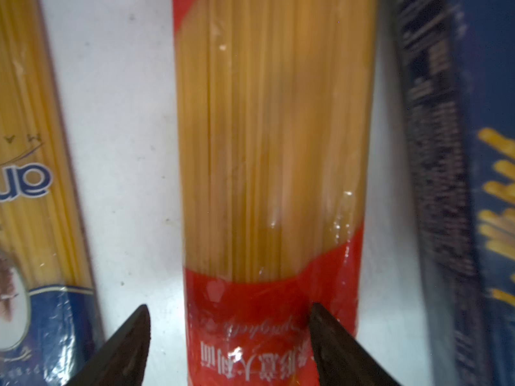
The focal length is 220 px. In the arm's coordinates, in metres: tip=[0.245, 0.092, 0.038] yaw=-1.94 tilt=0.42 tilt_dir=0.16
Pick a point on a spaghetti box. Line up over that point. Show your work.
Spaghetti box: at (473, 46)
Where the gripper would land: (222, 315)
Error right in the image ≈ 0.077 m
Error up in the image ≈ 0.093 m
Image right, in the arm's axes = (cos(yaw), sin(yaw)) = (cos(-1.94), sin(-1.94)) = (-0.361, -0.933)
Image up, in the arm's axes = (-sin(yaw), cos(yaw)) = (0.933, -0.361)
Move = error right * image right + error up * image up = 0.077 * (-0.361, -0.933) + 0.093 * (0.933, -0.361) = (0.059, -0.105) m
Goal = tip + move = (0.245, 0.092) + (0.059, -0.105) = (0.304, -0.013) m
Length of the move = sqrt(0.059^2 + (-0.105)^2) = 0.120 m
Lined up to begin with (within 0.02 m)? 0.120 >= 0.02, so no
